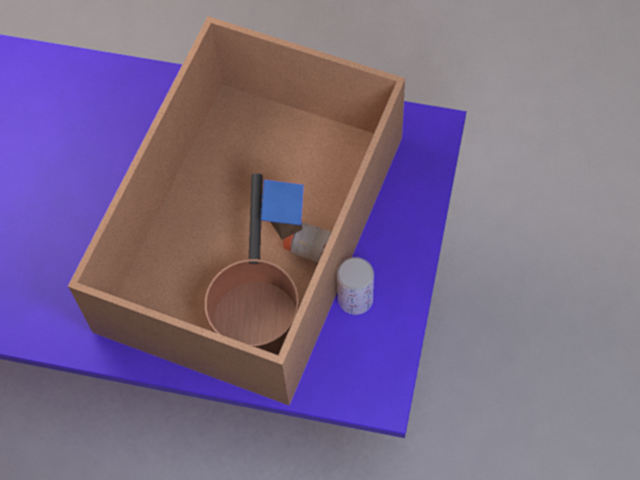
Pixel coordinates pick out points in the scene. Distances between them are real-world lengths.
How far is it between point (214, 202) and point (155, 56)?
1028 mm

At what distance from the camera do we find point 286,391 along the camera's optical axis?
2.24m

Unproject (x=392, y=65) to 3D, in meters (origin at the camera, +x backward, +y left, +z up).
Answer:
(-3.364, -0.192, 0.463)

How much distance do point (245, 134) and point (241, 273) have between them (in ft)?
1.09

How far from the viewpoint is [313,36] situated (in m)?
3.41

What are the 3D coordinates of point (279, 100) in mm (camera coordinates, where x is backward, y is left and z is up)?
(-2574, 82, 283)

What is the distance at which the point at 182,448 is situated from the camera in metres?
2.93

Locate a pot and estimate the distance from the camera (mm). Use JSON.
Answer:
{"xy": [253, 292], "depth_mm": 2400}

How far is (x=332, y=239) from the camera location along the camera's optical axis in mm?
2207

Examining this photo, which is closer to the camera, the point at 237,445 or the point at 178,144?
the point at 178,144

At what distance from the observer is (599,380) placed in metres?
2.97

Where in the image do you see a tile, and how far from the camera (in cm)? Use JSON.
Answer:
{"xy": [282, 202], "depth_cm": 233.7}

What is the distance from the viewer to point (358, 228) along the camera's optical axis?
2.40 m

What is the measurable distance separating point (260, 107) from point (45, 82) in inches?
17.84

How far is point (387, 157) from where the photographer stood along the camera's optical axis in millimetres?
2449

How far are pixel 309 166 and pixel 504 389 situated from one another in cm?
80.9

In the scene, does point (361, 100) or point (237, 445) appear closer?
point (361, 100)

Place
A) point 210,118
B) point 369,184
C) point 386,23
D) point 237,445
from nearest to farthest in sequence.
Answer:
point 369,184
point 210,118
point 237,445
point 386,23

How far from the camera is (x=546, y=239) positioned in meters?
3.13
